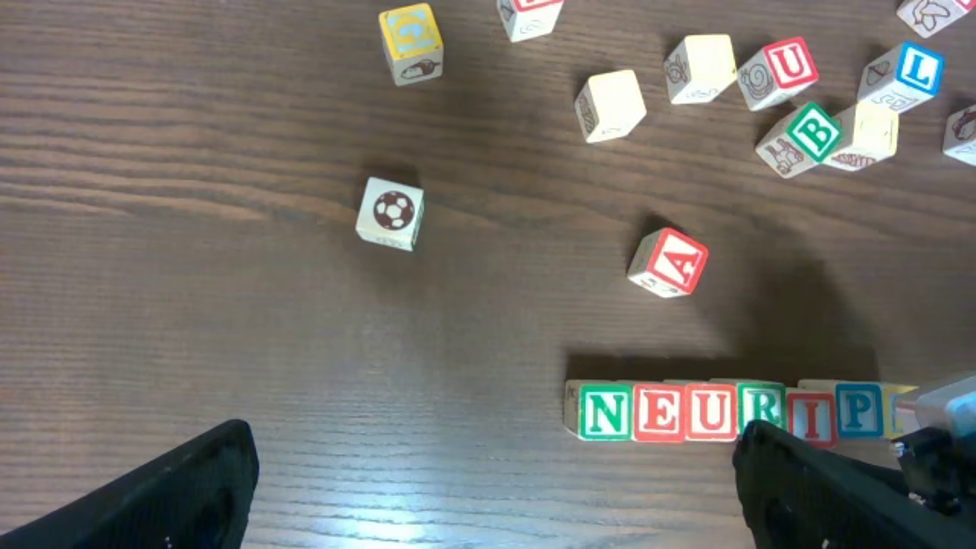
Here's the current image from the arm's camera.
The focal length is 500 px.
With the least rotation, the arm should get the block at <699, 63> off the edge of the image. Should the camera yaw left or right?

left

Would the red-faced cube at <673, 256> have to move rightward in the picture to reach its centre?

no

